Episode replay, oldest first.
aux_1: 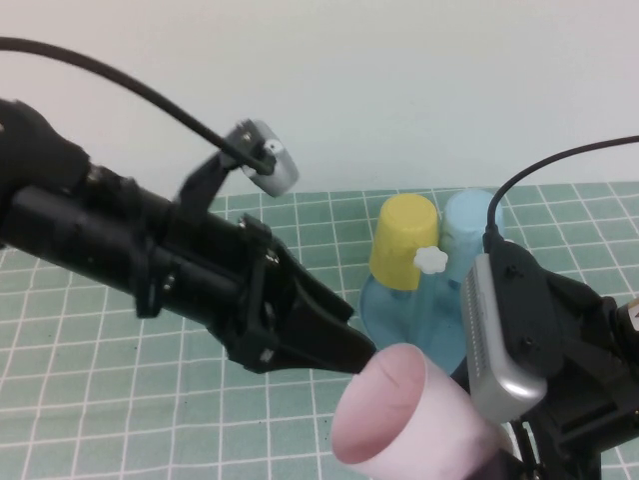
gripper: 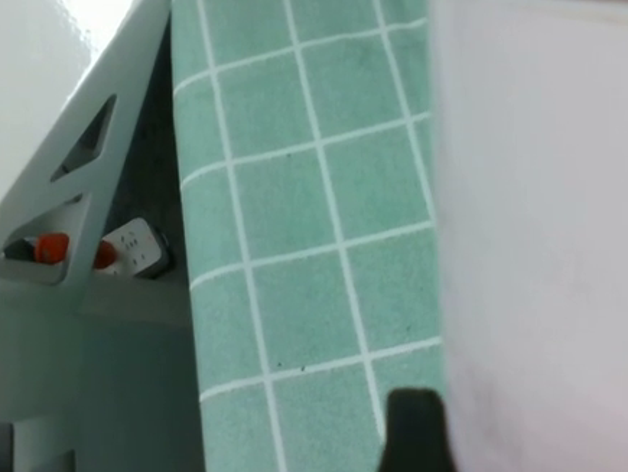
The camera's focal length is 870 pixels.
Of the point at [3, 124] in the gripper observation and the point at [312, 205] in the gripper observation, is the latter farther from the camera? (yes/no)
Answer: No.
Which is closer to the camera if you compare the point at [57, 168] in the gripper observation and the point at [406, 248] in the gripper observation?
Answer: point at [406, 248] in the gripper observation
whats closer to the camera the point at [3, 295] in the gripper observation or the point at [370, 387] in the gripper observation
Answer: point at [370, 387] in the gripper observation
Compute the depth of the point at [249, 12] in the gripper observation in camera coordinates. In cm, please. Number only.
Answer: 40.2
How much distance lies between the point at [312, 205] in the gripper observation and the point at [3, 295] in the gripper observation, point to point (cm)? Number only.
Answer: 24.7
